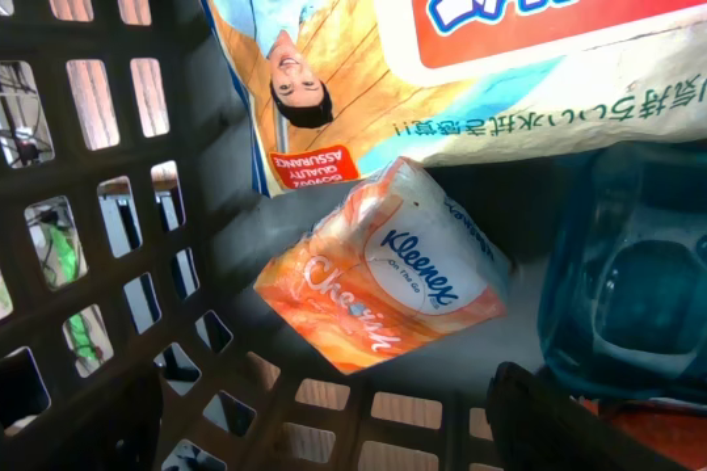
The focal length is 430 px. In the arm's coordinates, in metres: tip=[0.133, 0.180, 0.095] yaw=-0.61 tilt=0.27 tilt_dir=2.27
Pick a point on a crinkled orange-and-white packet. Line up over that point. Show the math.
Crinkled orange-and-white packet: at (390, 280)
Where the gripper would land: (356, 291)
Gap right in the picture: about 0.011 m
Gap up in the picture: about 0.007 m
Picture right, in the arm's axes = (cos(yaw), sin(yaw)) = (cos(-0.61), sin(-0.61)) = (0.820, -0.573)
Picture up, in the arm's axes = (-sin(yaw), cos(yaw)) = (0.573, 0.820)
Move = gap right * picture right + gap up * picture up = 0.011 * (0.820, -0.573) + 0.007 * (0.573, 0.820) = (0.013, -0.001) m
Target = tip + move = (0.133, 0.180) + (0.013, -0.001) = (0.146, 0.179) m
Distance to move = sqrt(0.013^2 + (-0.001)^2) = 0.013 m
Already lined up (within 0.02 m)? 0.013 < 0.02, so yes
